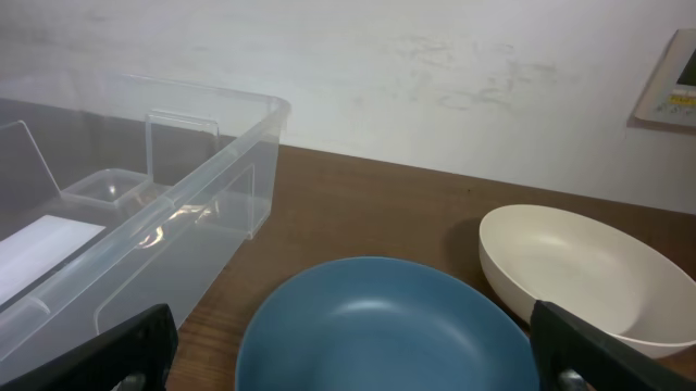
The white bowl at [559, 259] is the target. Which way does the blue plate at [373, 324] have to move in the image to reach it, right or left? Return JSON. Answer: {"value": "right"}
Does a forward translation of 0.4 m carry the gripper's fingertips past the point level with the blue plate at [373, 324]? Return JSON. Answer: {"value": true}
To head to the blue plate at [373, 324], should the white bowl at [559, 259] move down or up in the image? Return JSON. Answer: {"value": "down"}
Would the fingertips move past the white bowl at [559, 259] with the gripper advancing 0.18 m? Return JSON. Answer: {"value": false}
